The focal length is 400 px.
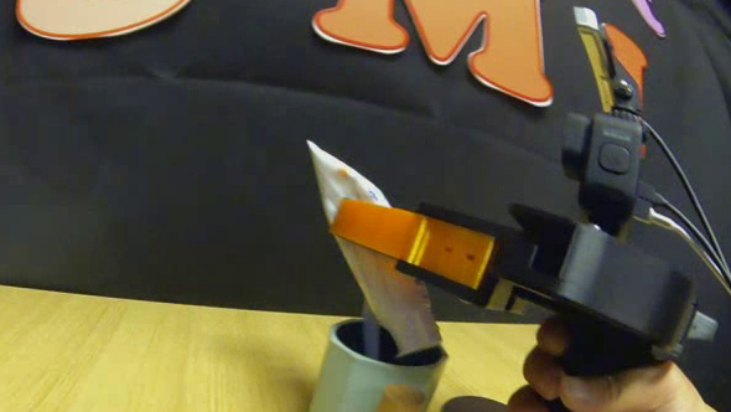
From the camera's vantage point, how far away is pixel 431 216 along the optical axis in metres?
0.176

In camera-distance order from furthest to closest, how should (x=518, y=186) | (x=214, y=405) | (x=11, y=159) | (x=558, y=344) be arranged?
1. (x=518, y=186)
2. (x=11, y=159)
3. (x=214, y=405)
4. (x=558, y=344)

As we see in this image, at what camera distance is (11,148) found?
346 millimetres

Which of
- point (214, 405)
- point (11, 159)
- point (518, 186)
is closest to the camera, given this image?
point (214, 405)

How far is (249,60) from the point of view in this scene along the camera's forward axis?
437mm

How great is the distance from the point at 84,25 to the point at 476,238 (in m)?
0.498

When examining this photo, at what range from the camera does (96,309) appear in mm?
386

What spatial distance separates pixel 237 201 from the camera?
1.519 ft

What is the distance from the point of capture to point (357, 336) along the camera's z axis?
26.7 cm

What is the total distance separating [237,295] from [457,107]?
0.427 meters

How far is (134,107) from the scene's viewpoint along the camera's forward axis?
0.399 metres

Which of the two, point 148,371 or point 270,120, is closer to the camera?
point 148,371

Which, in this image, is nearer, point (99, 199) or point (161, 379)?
point (161, 379)

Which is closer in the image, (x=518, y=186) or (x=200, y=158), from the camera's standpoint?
(x=200, y=158)

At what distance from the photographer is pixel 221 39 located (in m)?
0.420

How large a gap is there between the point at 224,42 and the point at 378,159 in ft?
0.818

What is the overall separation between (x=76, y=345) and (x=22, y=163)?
10.92 inches

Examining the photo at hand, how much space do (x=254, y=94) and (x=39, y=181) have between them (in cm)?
29.7

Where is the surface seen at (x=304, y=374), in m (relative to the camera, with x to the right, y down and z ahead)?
(-0.054, 0.190, 0.362)

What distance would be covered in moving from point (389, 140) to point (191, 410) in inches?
16.48

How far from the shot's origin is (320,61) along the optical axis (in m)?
0.467

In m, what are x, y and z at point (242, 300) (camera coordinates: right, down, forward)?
(-0.161, 0.142, 0.491)

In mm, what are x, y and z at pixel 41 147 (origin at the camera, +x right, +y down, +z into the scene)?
(-377, -106, 362)
